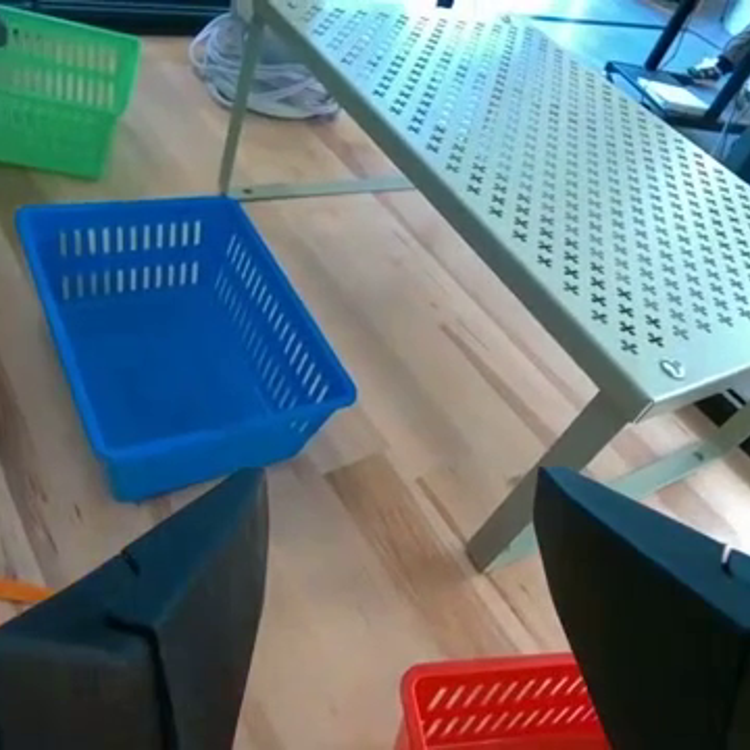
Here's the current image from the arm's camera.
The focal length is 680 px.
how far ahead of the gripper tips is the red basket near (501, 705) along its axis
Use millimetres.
around 93 millimetres
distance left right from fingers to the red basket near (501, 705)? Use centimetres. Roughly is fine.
right 4 centimetres
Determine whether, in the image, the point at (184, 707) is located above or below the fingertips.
below
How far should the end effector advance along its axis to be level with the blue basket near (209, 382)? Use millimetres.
around 231 millimetres
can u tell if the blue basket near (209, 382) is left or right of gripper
left
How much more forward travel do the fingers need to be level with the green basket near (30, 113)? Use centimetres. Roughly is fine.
around 34 centimetres
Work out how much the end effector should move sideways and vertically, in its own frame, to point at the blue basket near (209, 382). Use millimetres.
left 85 millimetres and down 72 millimetres
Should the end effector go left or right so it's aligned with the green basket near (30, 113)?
left
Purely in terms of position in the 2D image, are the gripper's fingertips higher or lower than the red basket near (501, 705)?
higher
